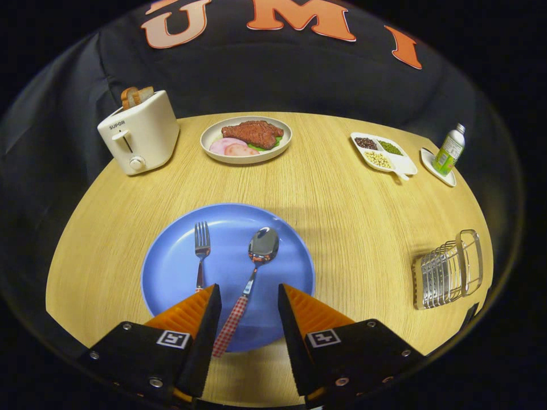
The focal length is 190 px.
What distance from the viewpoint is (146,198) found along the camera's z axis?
0.290 meters

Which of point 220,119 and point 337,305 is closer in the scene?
point 337,305

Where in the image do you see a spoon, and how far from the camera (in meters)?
(261, 250), 0.214 meters

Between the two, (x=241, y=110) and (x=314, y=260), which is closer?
(x=314, y=260)

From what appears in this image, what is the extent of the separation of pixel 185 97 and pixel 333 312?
2.700ft

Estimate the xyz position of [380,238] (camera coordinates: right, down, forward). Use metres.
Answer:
(0.166, 0.055, 0.250)

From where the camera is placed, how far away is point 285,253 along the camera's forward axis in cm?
22.3

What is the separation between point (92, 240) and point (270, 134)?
0.447 m

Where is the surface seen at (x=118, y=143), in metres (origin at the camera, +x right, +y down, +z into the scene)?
(-0.288, -0.142, 0.244)

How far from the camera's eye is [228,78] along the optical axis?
0.496 metres

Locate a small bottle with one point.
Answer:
(449, 150)

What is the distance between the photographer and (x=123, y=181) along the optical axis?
1.060ft

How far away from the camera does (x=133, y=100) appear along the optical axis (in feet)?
0.799

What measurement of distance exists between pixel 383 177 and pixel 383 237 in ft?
0.529

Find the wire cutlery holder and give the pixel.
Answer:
[447, 271]

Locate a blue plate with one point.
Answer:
(176, 267)

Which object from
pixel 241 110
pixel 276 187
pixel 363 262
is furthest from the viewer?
pixel 241 110

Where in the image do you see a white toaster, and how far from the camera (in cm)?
(139, 136), 26.3 cm

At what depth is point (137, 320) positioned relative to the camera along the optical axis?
0.148 meters

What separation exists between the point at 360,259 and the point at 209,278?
7.95 inches

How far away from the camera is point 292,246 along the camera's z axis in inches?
8.74

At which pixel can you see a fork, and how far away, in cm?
(202, 245), 22.6 cm

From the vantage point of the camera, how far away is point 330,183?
12.77 inches
